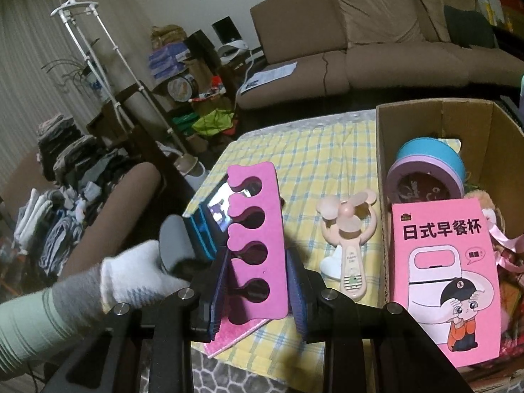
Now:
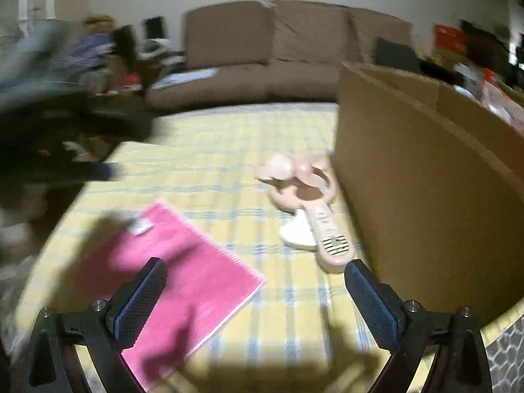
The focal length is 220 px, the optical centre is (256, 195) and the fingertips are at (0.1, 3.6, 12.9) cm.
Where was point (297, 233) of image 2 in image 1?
[330, 267]
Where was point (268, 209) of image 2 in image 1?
[319, 241]
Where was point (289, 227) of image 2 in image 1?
[327, 260]
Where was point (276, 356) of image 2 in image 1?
[291, 348]
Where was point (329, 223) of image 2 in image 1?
[354, 262]
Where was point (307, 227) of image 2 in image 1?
[339, 262]
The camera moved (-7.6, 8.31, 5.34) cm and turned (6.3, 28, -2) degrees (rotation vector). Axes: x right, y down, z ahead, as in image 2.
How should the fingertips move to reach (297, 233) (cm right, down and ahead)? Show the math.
In image 1: (330, 267)
Lens distortion: too large to triangulate
Depth by eye ≈ 20.0 cm
Right of the camera = (x − centre x) × depth ÷ focal length = (297 − 256) × 20.0 ÷ 220 = 3.7 cm
Down from the camera = (y − centre y) × depth ÷ focal length = (233 − 195) × 20.0 ÷ 220 = 3.5 cm
From the fingertips = (right, down, depth) − fingertips = (3.7, 3.5, 20.0) − (0.1, 3.6, 12.9) = (3.6, -0.1, 7.1) cm
Between the fingers? no
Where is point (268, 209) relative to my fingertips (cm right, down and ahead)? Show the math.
In image 1: (319, 241)
Lens distortion: small
With the camera's turn undone = (319, 241) rotated by (-6.3, -28, 2) degrees = (207, 267)
Parallax in x = 207 − 268 = -61 px
Pixels from centre = 207 − 256 = -49 px
Depth = (focal length × move right − pixels from centre × move ahead) ÷ parallax = (220 × (-7.6) − (-49) × 5.34) ÷ (-61) = (-1672 − (-261.66)) ÷ (-61) = -1410.34 ÷ (-61) = 23.1 cm
Right of the camera = (x − centre x) × depth ÷ focal length = (268 − 256) × 23.1 ÷ 220 = 1.3 cm
Down from the camera = (y − centre y) × depth ÷ focal length = (209 − 195) × 23.1 ÷ 220 = 1.5 cm
From the fingertips = (right, down, depth) − fingertips = (1.3, 1.5, 23.1) − (0.1, 3.6, 12.9) = (1.2, -2.1, 10.2) cm
Between the fingers? no
